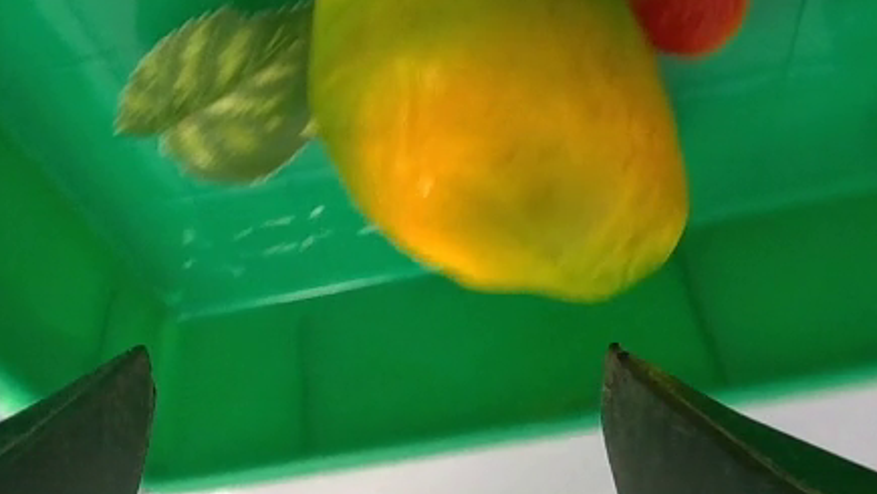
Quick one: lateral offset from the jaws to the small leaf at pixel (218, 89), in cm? 3.5 cm to the left
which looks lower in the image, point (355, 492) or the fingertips point (355, 492)
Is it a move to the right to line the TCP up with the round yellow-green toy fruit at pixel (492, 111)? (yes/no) yes
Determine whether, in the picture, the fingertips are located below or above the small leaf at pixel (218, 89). below
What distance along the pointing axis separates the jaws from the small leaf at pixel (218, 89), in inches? roughly 2.6 in
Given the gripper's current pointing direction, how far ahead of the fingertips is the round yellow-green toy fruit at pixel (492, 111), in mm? roughly 20 mm
